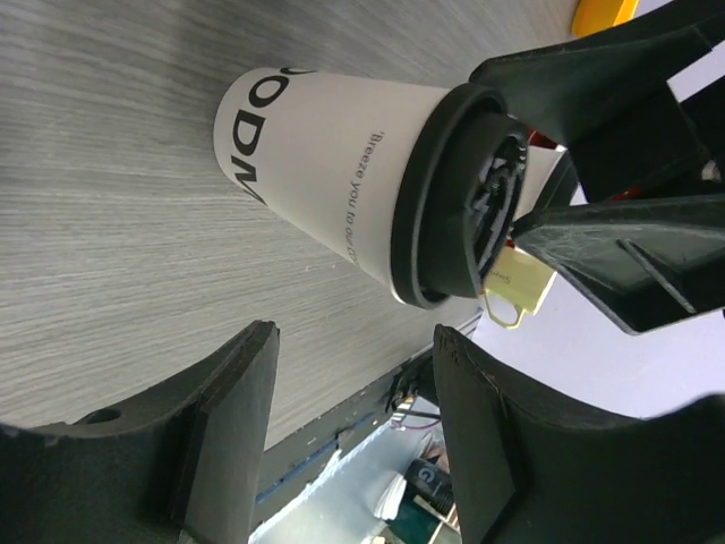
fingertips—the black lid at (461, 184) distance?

Estimated at 5.9 centimetres.

